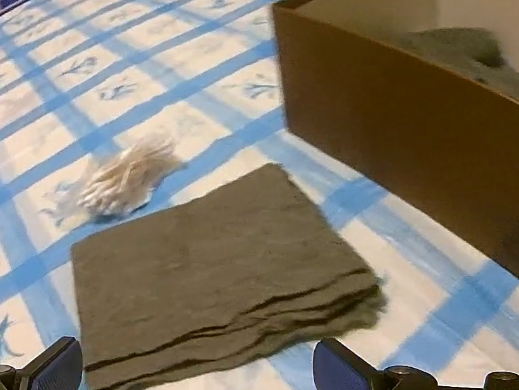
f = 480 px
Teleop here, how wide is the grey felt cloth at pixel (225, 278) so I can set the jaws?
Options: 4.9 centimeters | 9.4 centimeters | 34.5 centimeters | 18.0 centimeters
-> 18.0 centimeters
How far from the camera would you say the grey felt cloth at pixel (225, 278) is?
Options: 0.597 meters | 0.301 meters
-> 0.301 meters
